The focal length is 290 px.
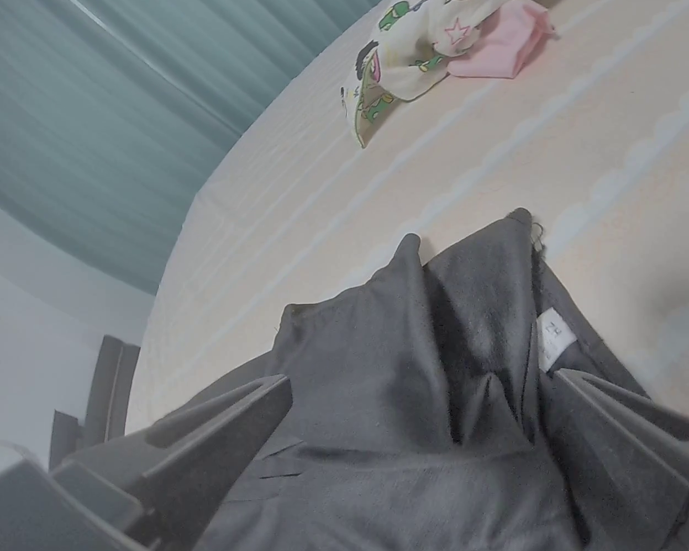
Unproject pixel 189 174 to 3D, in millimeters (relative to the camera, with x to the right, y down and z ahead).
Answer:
(-972, -579, 1636)

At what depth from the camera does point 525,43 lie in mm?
155

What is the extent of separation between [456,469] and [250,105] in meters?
1.723

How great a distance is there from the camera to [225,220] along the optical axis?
628mm

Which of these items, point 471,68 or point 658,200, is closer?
point 658,200

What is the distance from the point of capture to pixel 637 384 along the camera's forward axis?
0.071m

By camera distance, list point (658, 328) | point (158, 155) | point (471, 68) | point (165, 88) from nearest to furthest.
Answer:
1. point (658, 328)
2. point (471, 68)
3. point (165, 88)
4. point (158, 155)

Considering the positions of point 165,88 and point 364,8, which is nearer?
point 364,8

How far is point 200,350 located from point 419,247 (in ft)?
1.245

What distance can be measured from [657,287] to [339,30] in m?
1.637

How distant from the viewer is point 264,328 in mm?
297

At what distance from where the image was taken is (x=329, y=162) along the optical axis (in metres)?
0.355

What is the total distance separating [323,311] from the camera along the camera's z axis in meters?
0.220

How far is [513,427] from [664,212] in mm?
121

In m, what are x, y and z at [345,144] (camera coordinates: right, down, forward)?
(-0.003, -0.163, 0.342)

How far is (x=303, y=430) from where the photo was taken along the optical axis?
177 mm

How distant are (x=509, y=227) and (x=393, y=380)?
9.8cm

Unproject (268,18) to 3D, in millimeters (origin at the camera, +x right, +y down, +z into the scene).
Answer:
(-445, -1201, 1073)

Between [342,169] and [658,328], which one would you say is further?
[342,169]

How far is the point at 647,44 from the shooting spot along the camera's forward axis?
0.088 meters

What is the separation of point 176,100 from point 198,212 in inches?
32.82

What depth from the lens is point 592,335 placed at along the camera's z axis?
0.092m

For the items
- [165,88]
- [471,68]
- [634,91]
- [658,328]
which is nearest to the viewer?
[658,328]
